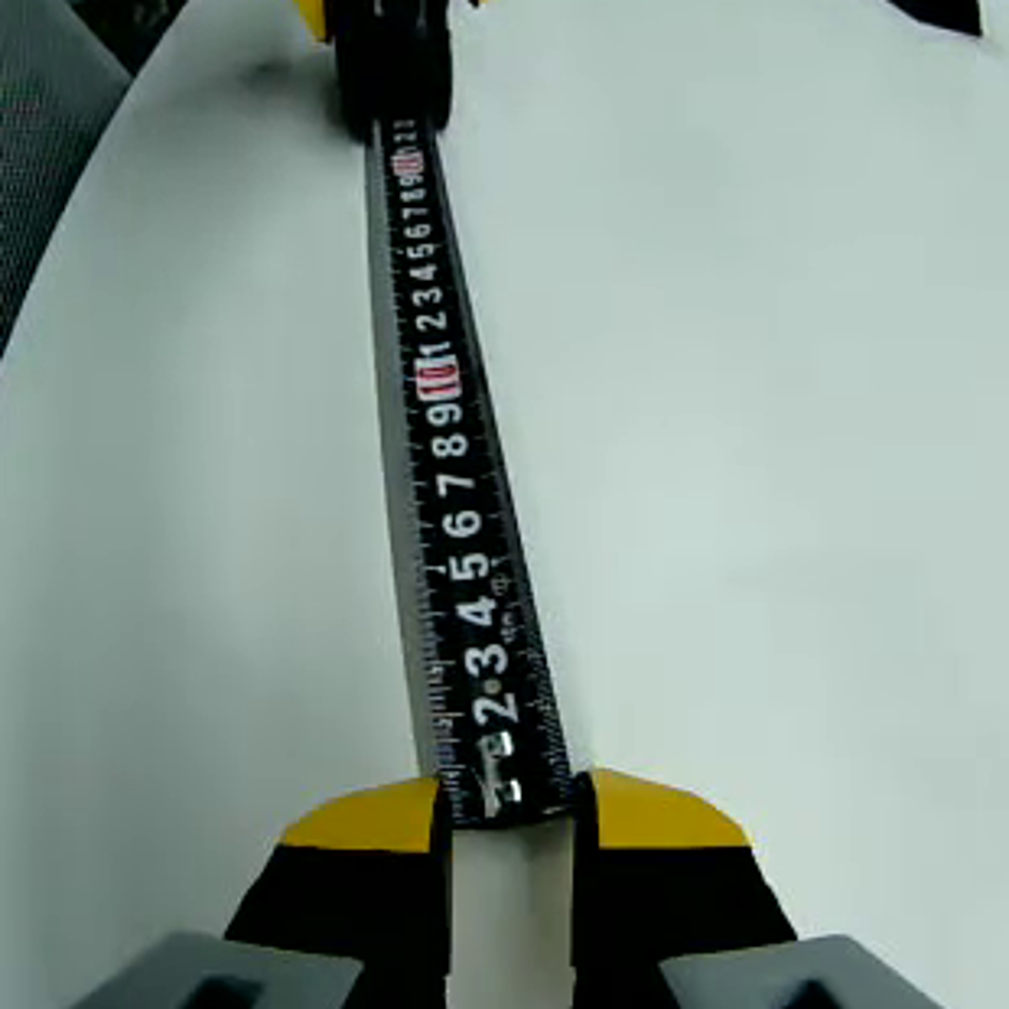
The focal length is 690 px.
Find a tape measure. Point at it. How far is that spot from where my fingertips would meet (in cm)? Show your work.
Where the fingertips would meet: pixel (535, 753), depth: about 12.5 cm
Tape measure: pixel (467, 607), depth: about 13.8 cm
Ahead = object depth - fingertip depth = 13.8 - 12.5 = 1.3 cm
Right of the fingertips: about -1.4 cm
Down from the fingertips: about -2.7 cm
Distance = sqrt(ahead^2 + right^2 + down^2) = sqrt(1.3^2 + (-1.4)^2 + (-2.7)^2) = 3.3 cm
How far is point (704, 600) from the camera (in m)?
0.149
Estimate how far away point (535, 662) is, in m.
0.131
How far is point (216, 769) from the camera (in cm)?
12.8
